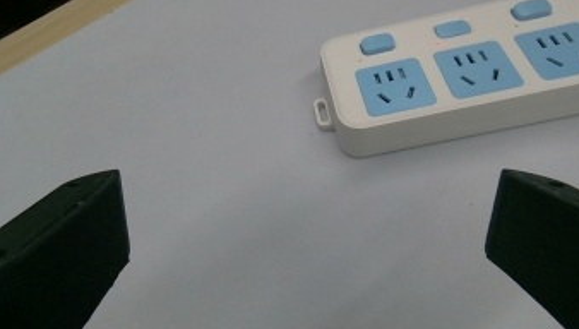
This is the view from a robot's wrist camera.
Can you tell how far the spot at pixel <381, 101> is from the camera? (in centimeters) Around 19.3 centimeters
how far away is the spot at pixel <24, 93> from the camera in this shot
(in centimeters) Around 28.9 centimeters
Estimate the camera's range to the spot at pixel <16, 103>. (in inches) Around 11.2 inches
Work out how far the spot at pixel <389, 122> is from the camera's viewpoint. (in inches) Around 7.3 inches
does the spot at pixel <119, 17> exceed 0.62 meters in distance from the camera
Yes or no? No
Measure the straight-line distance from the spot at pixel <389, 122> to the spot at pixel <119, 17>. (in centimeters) Around 26.4 centimeters
